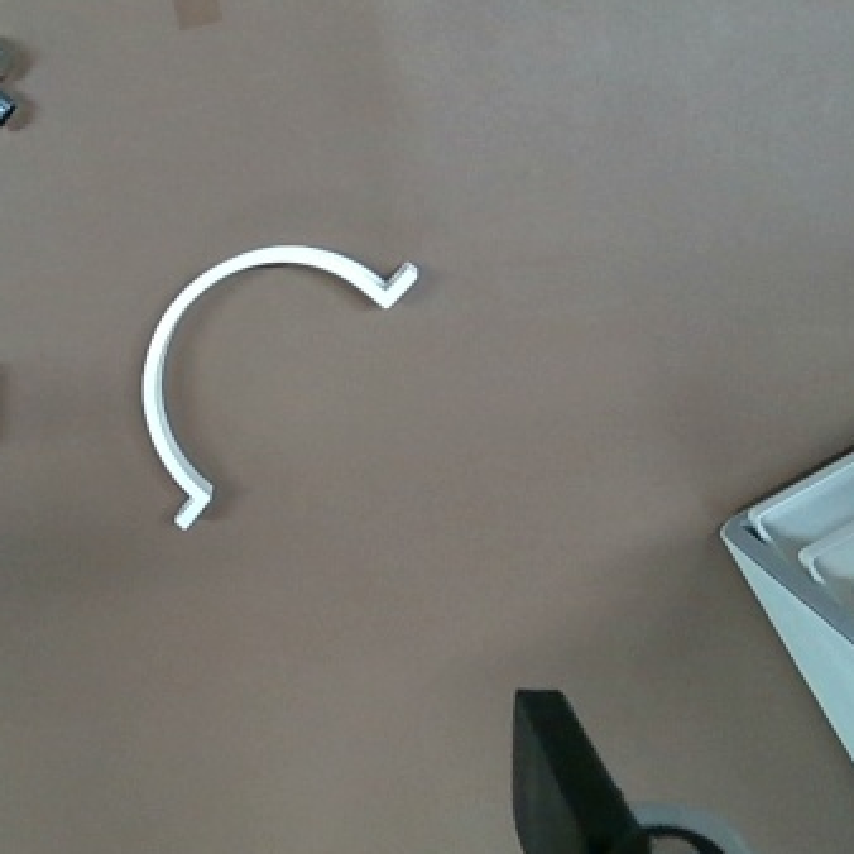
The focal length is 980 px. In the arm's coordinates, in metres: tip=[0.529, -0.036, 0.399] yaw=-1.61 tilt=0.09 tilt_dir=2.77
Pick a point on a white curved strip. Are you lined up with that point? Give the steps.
White curved strip: pixel (279, 256)
Where the gripper would land: (293, 330)
Gap right in the picture ≈ -0.007 m
Gap up in the picture ≈ 0.043 m
Picture right, in the arm's axes = (cos(yaw), sin(yaw)) = (cos(-1.61), sin(-1.61)) = (-0.039, -0.999)
Picture up, in the arm's axes = (-sin(yaw), cos(yaw)) = (0.999, -0.039)
Move = gap right × picture right + gap up × picture up = -0.007 × (-0.039, -0.999) + 0.043 × (0.999, -0.039) = (0.043, 0.005) m
Target = tip + move = (0.529, -0.036) + (0.043, 0.005) = (0.572, -0.031) m
Length of the move = √(0.043² + 0.005²) = 0.043 m
Lined up (within 0.02 m)? 0.043 ≥ 0.02, so no
